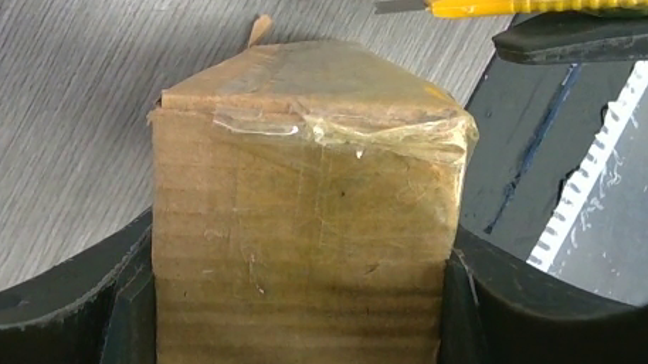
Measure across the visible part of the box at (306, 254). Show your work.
Physical span ≈ 4.9 cm
Edges: (153, 254), (448, 254)
Span in pixels = 448 - 153 = 295 px
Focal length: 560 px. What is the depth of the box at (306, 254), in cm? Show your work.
Distance from the camera = focal length · physical span / span in pixels = 560 · 4.9 / 295 = 9.3 cm
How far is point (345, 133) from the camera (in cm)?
8.8
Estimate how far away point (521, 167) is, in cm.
34.6
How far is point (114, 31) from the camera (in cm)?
23.8
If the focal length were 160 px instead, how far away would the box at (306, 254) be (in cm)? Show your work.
Distance from the camera = focal length · physical span / span in pixels = 160 · 4.9 / 295 = 2.7 cm
